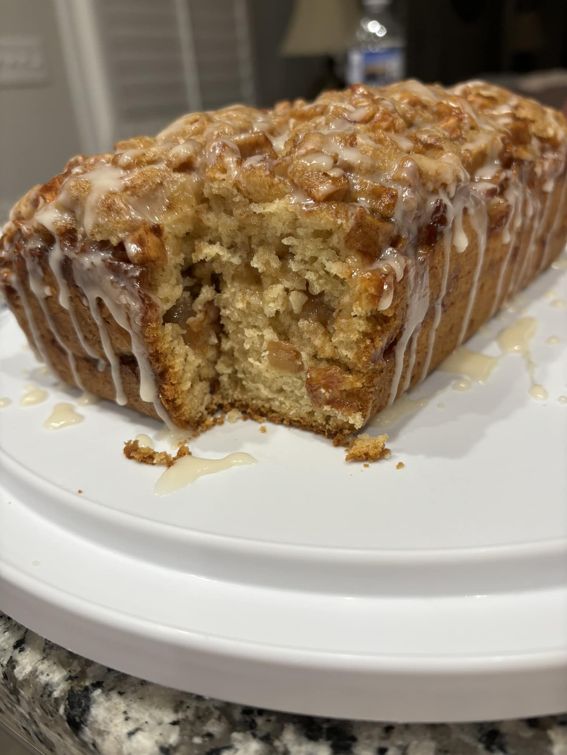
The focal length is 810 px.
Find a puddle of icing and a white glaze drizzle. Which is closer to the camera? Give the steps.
Puddle of icing: at (196, 470), depth ≈ 26.9 cm
White glaze drizzle: at (444, 283), depth ≈ 29.9 cm
Compare the depths: 26.9 < 29.9
Closer: puddle of icing
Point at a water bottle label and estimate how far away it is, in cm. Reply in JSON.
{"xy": [375, 66], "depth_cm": 96.5}
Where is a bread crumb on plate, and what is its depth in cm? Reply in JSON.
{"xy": [153, 454], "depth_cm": 27.6}
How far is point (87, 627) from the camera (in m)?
0.220
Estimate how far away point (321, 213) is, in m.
0.258
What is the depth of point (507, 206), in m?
0.316
